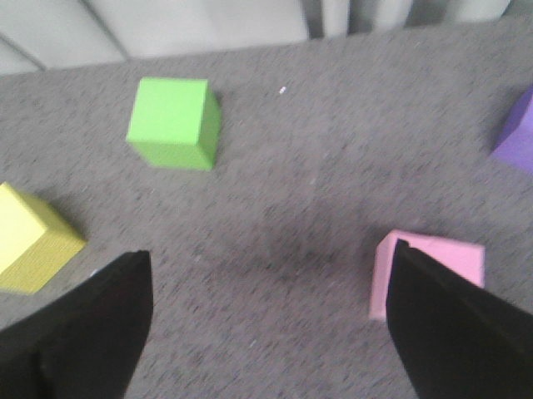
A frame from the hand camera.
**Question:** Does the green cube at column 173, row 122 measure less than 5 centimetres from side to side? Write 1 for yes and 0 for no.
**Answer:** 0

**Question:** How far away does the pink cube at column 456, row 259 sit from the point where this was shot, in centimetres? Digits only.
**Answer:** 29

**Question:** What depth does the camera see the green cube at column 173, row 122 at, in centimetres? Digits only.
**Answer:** 34

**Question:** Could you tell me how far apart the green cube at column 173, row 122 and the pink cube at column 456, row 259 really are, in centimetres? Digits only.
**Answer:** 24

